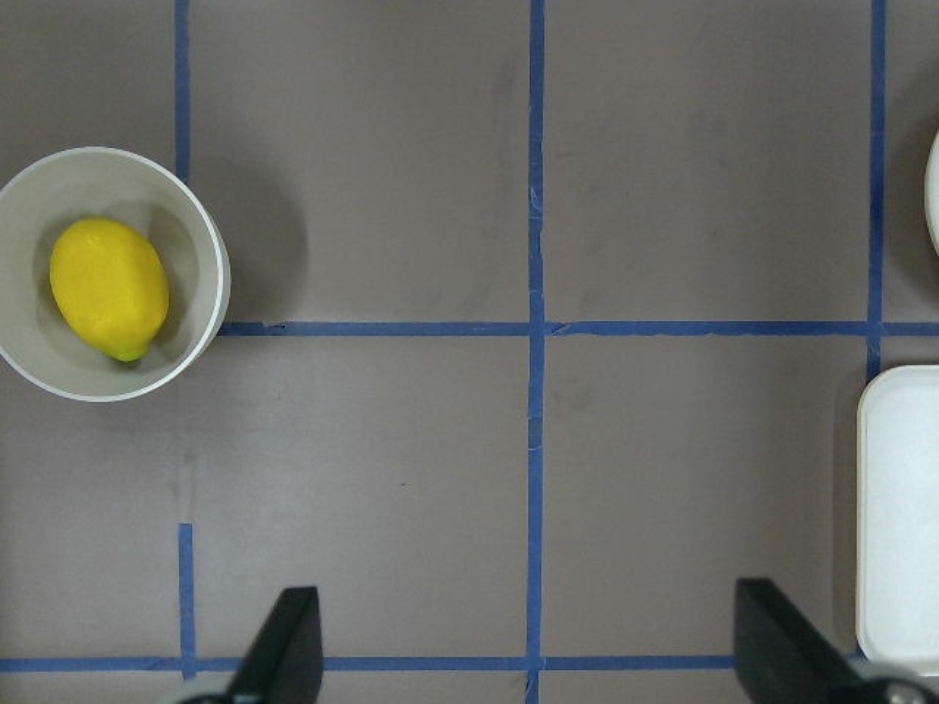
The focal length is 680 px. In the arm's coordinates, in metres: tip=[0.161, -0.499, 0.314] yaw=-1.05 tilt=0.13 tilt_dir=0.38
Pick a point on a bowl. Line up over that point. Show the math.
Bowl: at (46, 352)
Where the gripper would land: (486, 445)
Gap right in the picture ≈ -0.278 m
Gap up in the picture ≈ 0.071 m
Picture right, in the arm's axes = (cos(yaw), sin(yaw)) = (cos(-1.05), sin(-1.05)) = (0.498, -0.867)
Picture up, in the arm's axes = (-sin(yaw), cos(yaw)) = (0.867, 0.498)
Move = gap right × picture right + gap up × picture up = -0.278 × (0.498, -0.867) + 0.071 × (0.867, 0.498) = (-0.077, 0.276) m
Goal = tip + move = (0.161, -0.499) + (-0.077, 0.276) = (0.084, -0.223) m
Length of the move = √((-0.077)² + 0.276²) = 0.287 m
Already lined up (within 0.02 m)? 0.287 ≥ 0.02, so no
